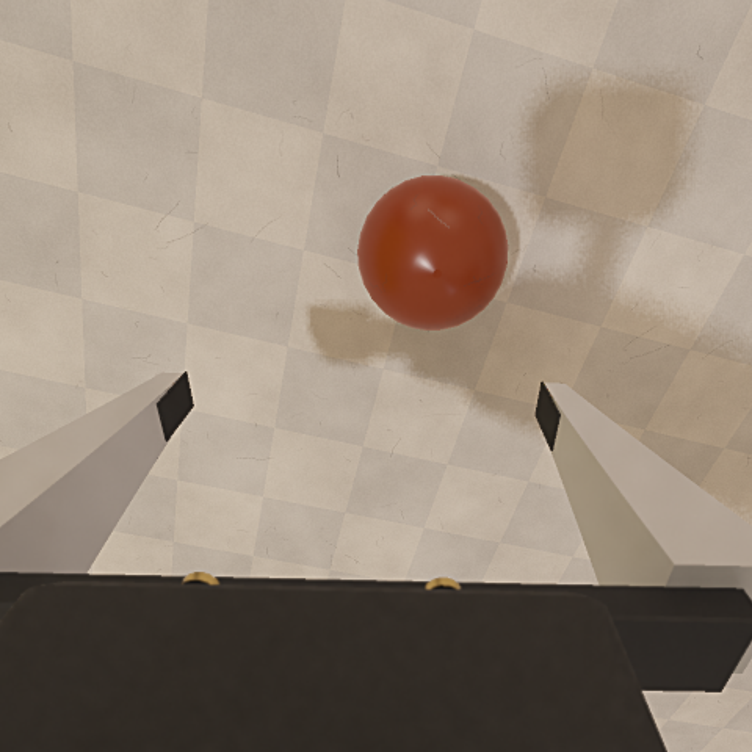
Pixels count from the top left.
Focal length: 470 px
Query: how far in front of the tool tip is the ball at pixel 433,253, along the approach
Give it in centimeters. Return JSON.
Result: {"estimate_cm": 3.1}
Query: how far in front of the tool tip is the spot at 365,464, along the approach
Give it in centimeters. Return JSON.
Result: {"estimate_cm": 8.3}
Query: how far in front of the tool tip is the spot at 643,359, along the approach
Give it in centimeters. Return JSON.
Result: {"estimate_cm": 8.6}
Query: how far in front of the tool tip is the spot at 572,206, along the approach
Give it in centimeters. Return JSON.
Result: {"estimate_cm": 8.8}
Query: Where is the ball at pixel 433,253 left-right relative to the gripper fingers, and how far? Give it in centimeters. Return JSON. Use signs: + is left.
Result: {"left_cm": -2.1}
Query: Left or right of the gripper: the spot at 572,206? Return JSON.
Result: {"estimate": "right"}
